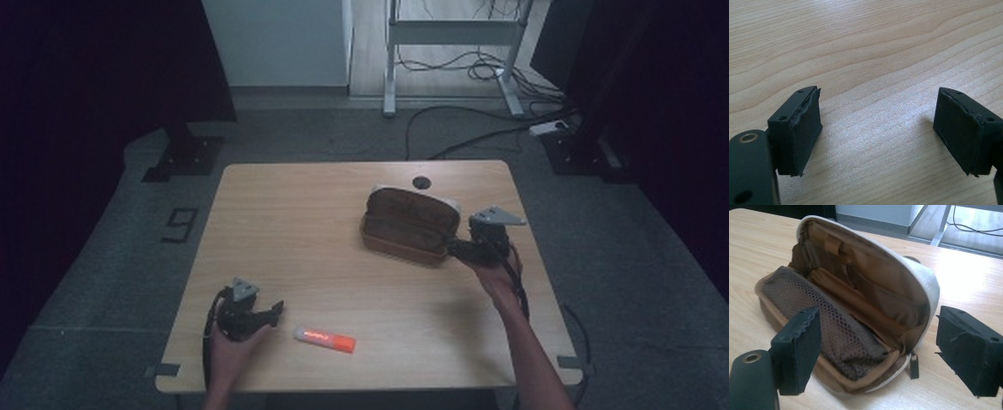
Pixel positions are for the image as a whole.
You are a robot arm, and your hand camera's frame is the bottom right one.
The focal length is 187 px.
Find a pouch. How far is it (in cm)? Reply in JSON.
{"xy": [853, 307], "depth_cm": 26.4}
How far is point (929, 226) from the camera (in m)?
1.783
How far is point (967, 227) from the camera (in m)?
1.740
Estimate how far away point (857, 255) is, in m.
0.214
